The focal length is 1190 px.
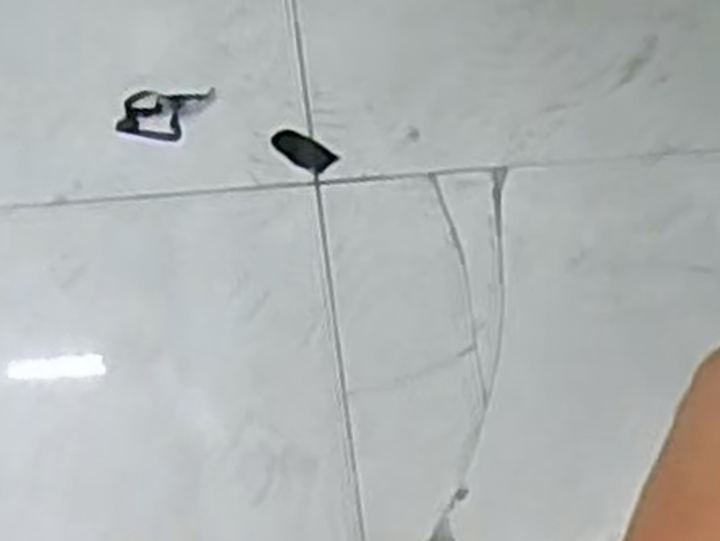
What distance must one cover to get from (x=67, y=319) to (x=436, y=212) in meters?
0.26

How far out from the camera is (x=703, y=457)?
0.26 m

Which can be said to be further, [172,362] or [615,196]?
[615,196]

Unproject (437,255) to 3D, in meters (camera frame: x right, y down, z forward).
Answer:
(0.050, -0.010, 0.789)

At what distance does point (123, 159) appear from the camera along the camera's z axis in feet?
2.76

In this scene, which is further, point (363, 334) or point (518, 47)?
point (518, 47)

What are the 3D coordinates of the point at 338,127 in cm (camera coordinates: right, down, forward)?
(-1.5, -10.4, 86.4)

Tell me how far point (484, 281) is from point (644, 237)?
117mm

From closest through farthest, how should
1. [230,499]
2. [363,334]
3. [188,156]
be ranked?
[230,499], [363,334], [188,156]

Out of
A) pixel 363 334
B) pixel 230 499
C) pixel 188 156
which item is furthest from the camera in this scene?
pixel 188 156

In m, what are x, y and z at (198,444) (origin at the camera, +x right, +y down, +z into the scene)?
(-0.096, 0.103, 0.705)

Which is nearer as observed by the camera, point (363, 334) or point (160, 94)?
point (363, 334)

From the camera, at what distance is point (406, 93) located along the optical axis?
2.894ft

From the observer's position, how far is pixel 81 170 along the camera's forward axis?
0.83m

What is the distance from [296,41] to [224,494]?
1.265 feet

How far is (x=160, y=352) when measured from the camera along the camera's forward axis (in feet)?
2.47

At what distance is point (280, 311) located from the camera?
2.511 feet

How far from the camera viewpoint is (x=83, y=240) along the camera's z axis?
2.632ft

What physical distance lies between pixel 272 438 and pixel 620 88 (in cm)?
37.4

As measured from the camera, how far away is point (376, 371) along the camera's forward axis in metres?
0.74

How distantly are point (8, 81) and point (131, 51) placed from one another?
3.84 inches

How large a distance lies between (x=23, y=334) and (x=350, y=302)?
212mm

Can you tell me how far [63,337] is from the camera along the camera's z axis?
0.76m
